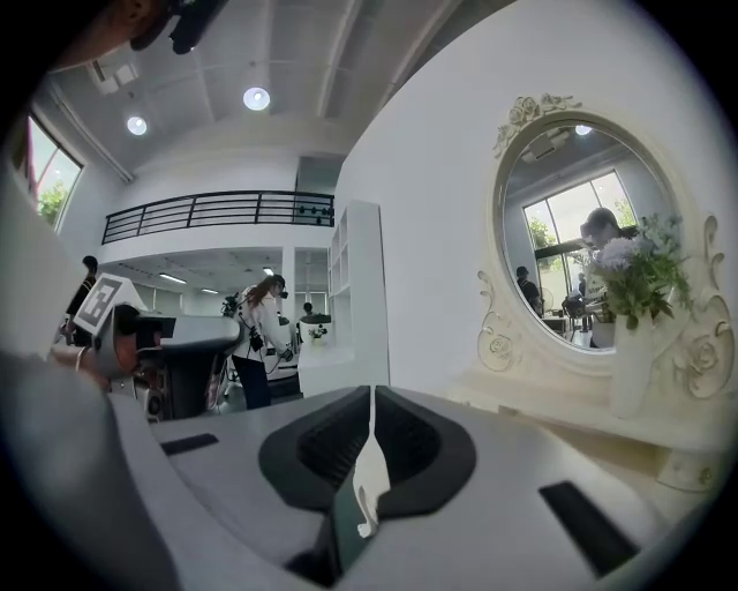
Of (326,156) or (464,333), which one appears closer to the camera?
(464,333)

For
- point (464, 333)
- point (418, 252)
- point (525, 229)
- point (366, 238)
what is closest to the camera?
point (525, 229)

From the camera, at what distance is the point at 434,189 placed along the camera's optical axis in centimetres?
69.6

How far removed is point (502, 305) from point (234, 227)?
153.02 inches

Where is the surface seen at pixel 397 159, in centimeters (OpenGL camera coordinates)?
(16.7, 91.4, -97.2)

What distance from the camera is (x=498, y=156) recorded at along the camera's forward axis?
355 mm

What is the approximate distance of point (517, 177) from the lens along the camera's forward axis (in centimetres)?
35.3

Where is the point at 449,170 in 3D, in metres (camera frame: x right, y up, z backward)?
(0.321, 0.532, -0.596)

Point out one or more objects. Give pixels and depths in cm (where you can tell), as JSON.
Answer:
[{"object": "railed balcony", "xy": [218, 209], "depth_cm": 256.0}, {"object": "bright window", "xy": [47, 174]}]

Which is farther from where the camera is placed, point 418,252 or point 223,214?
point 223,214

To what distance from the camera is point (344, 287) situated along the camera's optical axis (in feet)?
4.247

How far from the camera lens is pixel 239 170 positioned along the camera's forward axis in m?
2.789

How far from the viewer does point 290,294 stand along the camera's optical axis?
9.408ft

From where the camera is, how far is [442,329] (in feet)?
2.282

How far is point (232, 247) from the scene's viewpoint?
259.6 cm

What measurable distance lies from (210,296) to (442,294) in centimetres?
674.1

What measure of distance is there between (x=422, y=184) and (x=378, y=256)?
1.851 feet

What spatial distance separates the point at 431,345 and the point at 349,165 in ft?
8.561
